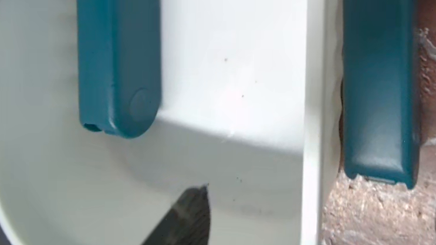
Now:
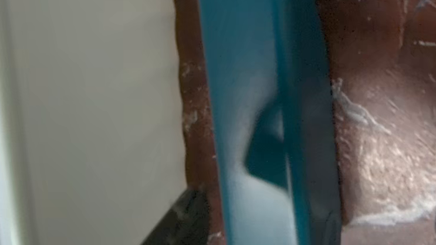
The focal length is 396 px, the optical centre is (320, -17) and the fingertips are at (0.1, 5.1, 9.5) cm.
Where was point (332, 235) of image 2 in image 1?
[415, 148]
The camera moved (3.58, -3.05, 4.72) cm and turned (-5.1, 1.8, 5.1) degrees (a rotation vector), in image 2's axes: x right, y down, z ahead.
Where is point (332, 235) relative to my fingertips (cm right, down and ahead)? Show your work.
Match in image 1: (415, 148)
Lens distortion: small
Without the rotation = (415, 148) rotated by (5.1, -1.8, -5.1) degrees = (411, 99)
Shift in y = 99 - 235 = -136 px
Pixels from centre = 99 - (-17) = 116 px
Depth = (focal length * move down - pixels from centre * move ahead) / shift = (396 * (-3.05) - 116 * 4.72) / (-136) = (-1207.8 - 547.52) / (-136) = -1755.32 / (-136) = 12.9 cm
Right of the camera: about 0.4 cm
Down from the camera: about 7.7 cm
From the fingertips = (right, down, depth) - fingertips = (0.4, 7.7, 12.9) - (0.1, 5.1, 9.5) = (0.3, 2.6, 3.4) cm
Is that point where the fingertips would close? no
